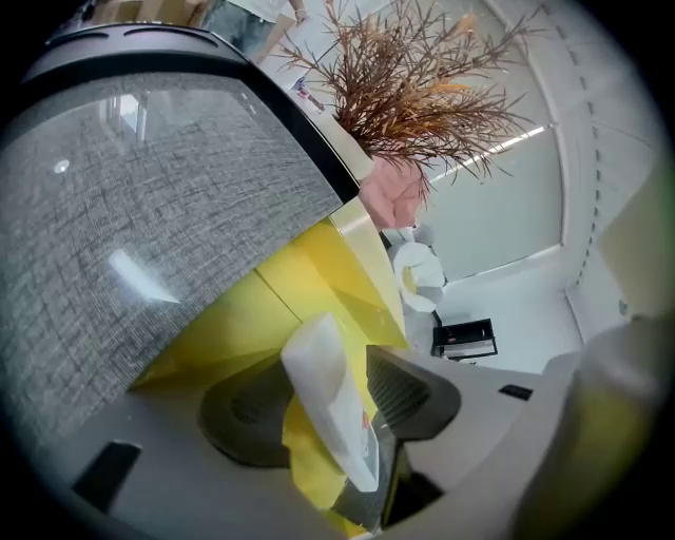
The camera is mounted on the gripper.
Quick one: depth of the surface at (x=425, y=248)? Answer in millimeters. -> 1810 mm
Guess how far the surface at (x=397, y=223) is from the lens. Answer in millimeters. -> 1264 mm
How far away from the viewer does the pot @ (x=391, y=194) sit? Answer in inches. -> 55.8 in
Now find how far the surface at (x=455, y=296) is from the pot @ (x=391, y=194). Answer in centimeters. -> 217.7 cm
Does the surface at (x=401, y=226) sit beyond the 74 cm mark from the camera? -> yes
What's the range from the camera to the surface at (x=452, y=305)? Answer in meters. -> 2.518 m
